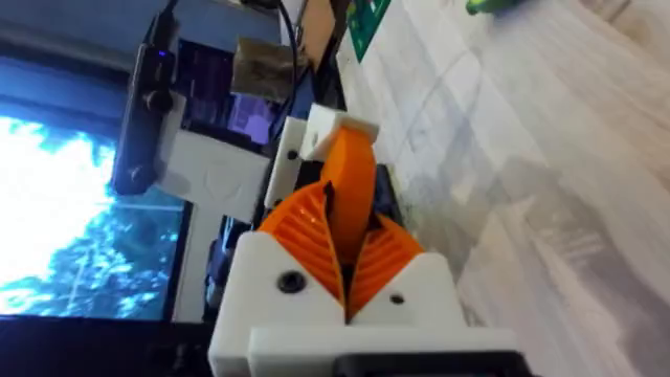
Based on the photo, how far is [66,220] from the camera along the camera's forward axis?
2827 mm

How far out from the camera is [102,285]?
9.521 ft

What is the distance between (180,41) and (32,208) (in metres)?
1.95

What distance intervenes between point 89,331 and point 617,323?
1.41 metres

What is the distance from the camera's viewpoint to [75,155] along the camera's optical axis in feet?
9.28

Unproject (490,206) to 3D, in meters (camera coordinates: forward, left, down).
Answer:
(0.342, -0.135, 0.022)

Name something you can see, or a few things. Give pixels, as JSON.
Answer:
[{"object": "holder", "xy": [313, 132]}]

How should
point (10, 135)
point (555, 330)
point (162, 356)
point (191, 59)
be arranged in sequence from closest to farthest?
point (555, 330)
point (162, 356)
point (191, 59)
point (10, 135)

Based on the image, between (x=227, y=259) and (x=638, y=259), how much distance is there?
1.278 ft

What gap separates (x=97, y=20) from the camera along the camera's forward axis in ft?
9.01

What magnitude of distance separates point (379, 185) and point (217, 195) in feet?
0.88

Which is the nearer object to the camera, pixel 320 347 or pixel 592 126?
pixel 320 347

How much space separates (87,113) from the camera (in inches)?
111.49

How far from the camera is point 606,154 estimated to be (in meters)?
0.25

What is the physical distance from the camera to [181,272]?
2847mm

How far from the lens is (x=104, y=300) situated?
114.45 inches

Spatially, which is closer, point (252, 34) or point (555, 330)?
point (555, 330)

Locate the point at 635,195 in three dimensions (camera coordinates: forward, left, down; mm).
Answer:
(230, -179, 8)
